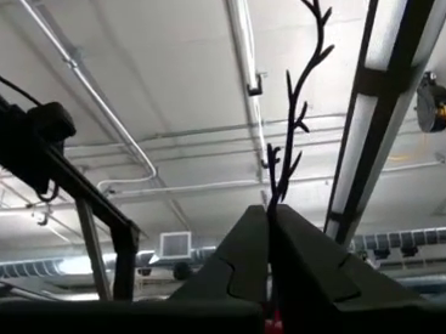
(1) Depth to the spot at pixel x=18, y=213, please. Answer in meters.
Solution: The depth is 3.765 meters.
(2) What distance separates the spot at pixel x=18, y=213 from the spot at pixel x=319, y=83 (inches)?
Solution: Around 119.2 inches, point to point.
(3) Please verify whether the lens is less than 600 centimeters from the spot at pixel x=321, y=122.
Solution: yes
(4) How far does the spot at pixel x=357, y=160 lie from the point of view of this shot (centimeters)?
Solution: Roughly 163.8 centimeters.
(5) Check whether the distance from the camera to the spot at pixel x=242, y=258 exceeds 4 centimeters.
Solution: yes
